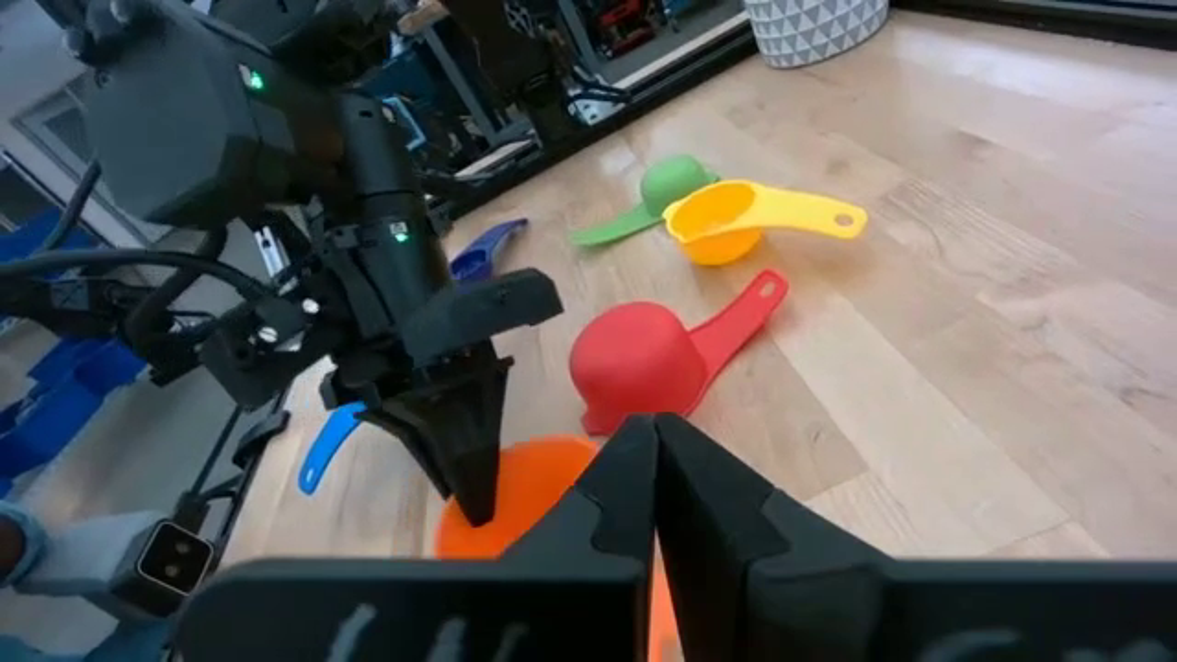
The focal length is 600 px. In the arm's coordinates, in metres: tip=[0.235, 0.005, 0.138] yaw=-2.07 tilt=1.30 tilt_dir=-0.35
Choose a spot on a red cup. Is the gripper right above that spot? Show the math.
Red cup: pixel (640, 359)
Spot straight below the gripper: below the picture
Error right in the picture ≈ -0.043 m
Error up in the picture ≈ 0.164 m
Picture right, in the arm's axes = (cos(yaw), sin(yaw)) = (cos(-2.07), sin(-2.07)) = (-0.479, -0.878)
Picture up, in the arm's axes = (-sin(yaw), cos(yaw)) = (0.878, -0.479)
Move = error right × picture right + error up × picture up = -0.043 × (-0.479, -0.878) + 0.164 × (0.878, -0.479) = (0.165, -0.041) m
New position = tip + move = (0.235, 0.005) + (0.165, -0.041) = (0.400, -0.036) m
Length of the move = √(0.165² + (-0.041)²) = 0.170 m
Lined up (within 0.02 m)? 0.170 ≥ 0.02, so no
